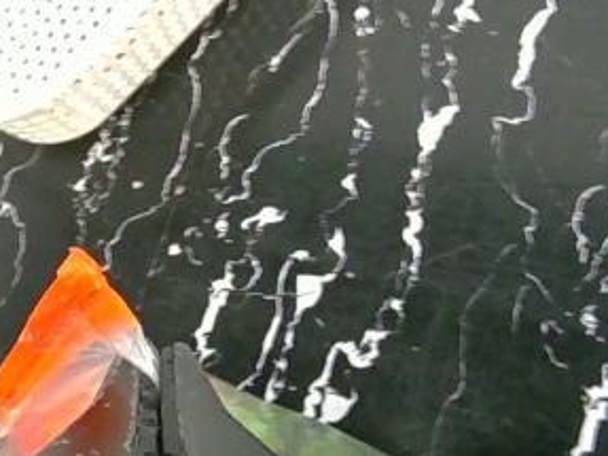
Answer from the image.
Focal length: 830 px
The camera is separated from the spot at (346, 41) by 486 mm.
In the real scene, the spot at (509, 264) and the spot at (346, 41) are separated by 157 mm, point to point.
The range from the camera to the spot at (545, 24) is 467 mm.
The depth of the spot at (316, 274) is 443 mm.
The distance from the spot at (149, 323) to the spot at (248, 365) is 62 mm.
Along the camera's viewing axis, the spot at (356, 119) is 468 mm out.
